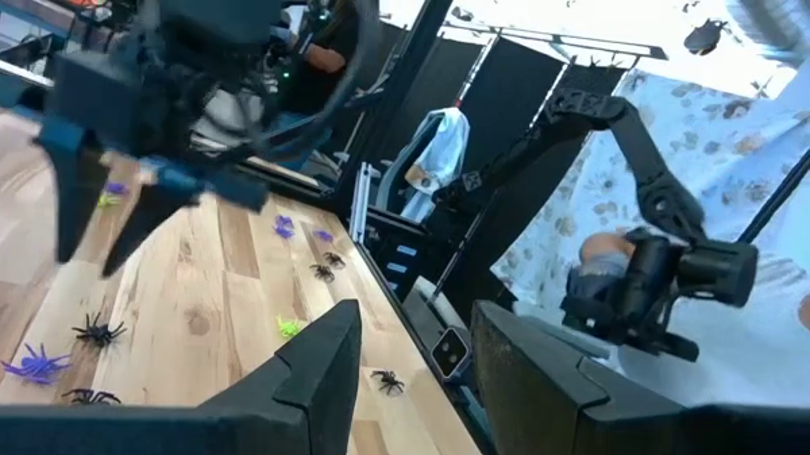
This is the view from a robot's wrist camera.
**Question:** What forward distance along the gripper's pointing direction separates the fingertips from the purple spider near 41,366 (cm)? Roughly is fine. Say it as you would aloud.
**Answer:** thirteen centimetres

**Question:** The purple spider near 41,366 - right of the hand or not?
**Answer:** no

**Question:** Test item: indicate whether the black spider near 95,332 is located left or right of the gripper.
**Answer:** left

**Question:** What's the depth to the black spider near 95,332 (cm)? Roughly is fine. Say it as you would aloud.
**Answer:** thirty-one centimetres

